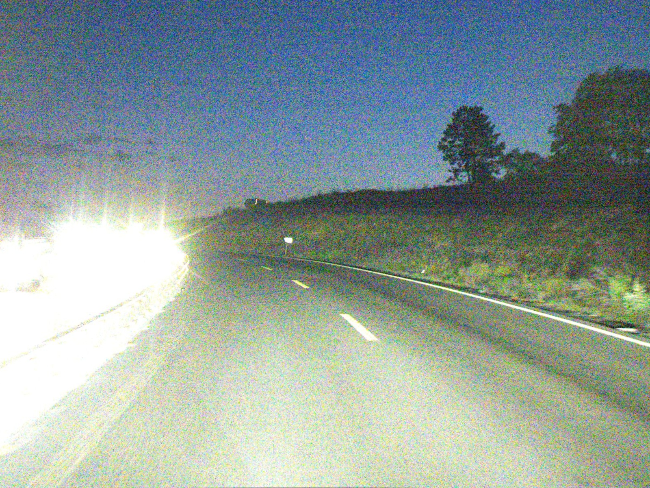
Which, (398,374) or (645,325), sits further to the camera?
(645,325)

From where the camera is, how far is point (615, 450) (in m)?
10.3

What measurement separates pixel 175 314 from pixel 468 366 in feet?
33.6

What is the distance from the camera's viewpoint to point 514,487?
8607mm

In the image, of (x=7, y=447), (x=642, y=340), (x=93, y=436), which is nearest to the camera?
(x=7, y=447)

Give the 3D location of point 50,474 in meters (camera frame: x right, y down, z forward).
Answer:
(-1.73, 1.44, 8.75)

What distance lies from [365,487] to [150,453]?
1.85m

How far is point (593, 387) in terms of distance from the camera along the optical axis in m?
14.4

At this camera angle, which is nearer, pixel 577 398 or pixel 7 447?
pixel 7 447

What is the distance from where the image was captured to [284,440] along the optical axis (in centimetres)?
1032

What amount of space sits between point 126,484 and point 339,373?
6.94 m

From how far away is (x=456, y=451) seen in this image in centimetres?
1003

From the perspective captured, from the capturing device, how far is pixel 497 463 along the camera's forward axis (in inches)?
374

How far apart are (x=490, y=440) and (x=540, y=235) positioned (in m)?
56.8

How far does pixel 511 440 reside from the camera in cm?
1054

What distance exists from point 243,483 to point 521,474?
5.92ft

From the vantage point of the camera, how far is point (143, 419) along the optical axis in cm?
1145

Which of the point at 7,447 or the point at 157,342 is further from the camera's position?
the point at 157,342

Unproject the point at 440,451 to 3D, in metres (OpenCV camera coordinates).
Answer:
(0.83, 1.47, 9.95)

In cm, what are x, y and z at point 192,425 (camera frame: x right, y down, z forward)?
(-105, 143, 1098)

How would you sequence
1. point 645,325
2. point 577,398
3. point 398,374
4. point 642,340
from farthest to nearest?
point 645,325
point 642,340
point 398,374
point 577,398

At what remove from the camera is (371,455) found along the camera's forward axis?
31.4 feet

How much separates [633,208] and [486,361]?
42.9 meters
